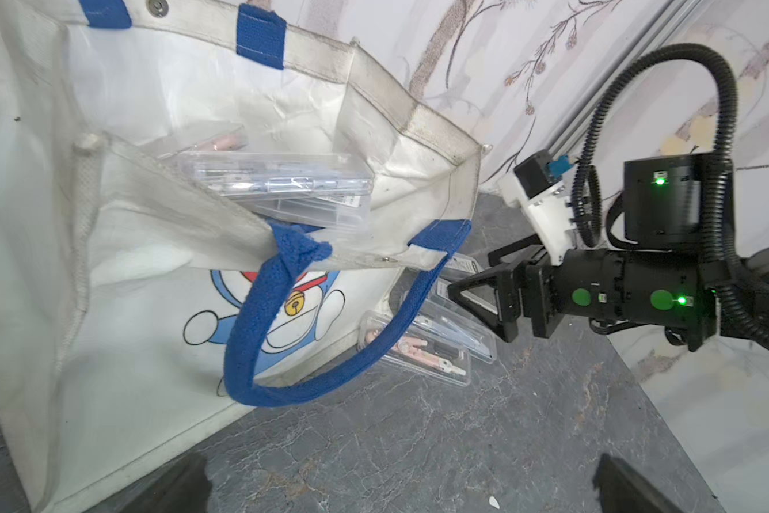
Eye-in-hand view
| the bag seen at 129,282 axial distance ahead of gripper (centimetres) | 8 |
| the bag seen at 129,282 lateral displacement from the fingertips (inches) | left: 5 |
